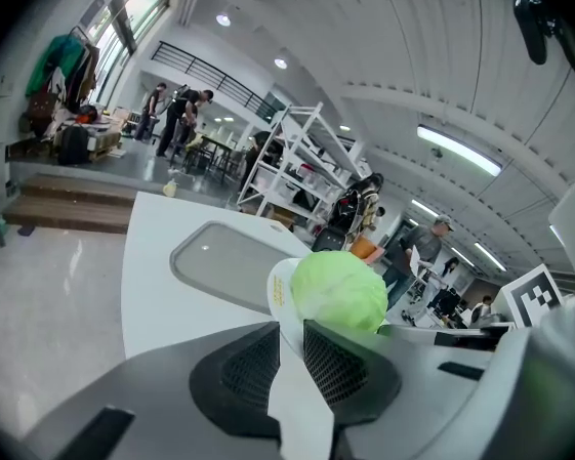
For point 204,221 versus point 185,309, the deeper object is point 204,221.
Point 236,237 appears at a camera distance of forty-two centimetres.
Of point 379,141 and point 202,316, the one sitting further away is point 379,141.
